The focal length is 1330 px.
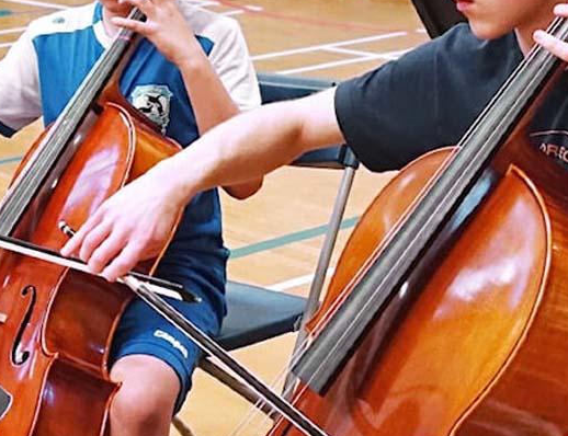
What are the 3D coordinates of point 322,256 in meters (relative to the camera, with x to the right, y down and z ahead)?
(0.08, 0.08, 2.69)

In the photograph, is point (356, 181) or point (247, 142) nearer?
point (247, 142)

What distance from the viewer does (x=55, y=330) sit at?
6.27 ft

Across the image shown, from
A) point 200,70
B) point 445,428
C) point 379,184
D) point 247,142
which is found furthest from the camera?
point 379,184

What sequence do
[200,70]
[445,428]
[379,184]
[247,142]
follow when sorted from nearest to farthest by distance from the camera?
[445,428] → [247,142] → [200,70] → [379,184]

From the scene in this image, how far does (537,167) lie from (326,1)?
281 inches

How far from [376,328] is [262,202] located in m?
2.95

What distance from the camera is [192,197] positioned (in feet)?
5.77

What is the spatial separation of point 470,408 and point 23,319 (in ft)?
2.61

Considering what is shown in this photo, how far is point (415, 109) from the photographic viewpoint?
171cm

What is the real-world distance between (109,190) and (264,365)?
1228mm

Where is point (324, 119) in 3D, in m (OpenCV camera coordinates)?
(0.05, -0.13, 1.78)

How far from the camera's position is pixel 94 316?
1.97 meters

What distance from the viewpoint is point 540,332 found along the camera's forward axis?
1.37 meters

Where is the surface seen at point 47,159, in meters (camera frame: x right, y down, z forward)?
(-0.37, -0.09, 2.06)

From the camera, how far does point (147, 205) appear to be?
1.63m

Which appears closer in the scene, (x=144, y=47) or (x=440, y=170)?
(x=440, y=170)

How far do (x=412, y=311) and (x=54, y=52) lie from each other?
3.52ft

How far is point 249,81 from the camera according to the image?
7.41 feet

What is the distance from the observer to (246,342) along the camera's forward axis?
226 cm

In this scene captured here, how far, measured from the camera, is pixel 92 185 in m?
2.03

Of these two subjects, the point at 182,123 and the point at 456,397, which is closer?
the point at 456,397

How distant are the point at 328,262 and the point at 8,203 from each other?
86 centimetres
